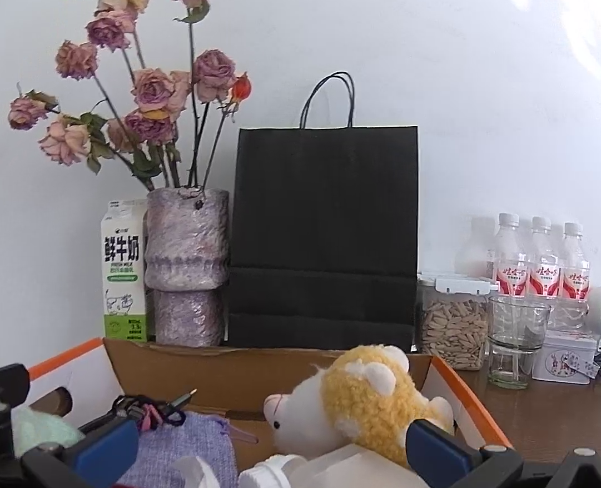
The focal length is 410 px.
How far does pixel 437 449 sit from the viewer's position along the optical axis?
0.100 m

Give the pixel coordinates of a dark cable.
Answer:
(145, 412)

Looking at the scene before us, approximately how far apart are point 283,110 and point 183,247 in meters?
0.280

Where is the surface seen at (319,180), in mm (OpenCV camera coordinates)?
(27, -87, 561)

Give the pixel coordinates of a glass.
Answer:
[515, 339]

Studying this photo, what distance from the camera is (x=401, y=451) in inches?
9.03

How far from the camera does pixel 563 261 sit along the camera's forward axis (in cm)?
57.0

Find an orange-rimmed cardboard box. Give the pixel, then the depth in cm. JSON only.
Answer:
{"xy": [467, 395], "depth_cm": 25.3}

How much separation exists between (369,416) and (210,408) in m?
0.193

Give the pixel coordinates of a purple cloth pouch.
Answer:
[184, 451]

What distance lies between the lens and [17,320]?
757 mm

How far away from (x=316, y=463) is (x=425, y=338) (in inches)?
14.19

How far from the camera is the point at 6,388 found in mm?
139

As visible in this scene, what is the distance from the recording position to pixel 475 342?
523mm

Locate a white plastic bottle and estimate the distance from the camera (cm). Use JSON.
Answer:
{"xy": [328, 478], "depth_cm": 19.8}

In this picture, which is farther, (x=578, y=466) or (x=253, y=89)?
(x=253, y=89)

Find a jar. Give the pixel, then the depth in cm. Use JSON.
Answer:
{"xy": [453, 328], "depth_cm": 52.7}

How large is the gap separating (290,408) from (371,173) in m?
0.353

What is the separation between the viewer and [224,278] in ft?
1.973

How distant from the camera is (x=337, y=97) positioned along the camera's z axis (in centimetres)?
63.9

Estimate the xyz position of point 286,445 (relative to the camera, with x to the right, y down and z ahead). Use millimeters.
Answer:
(-9, 144, 273)

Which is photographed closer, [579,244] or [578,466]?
[578,466]

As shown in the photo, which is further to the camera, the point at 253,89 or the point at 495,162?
the point at 253,89
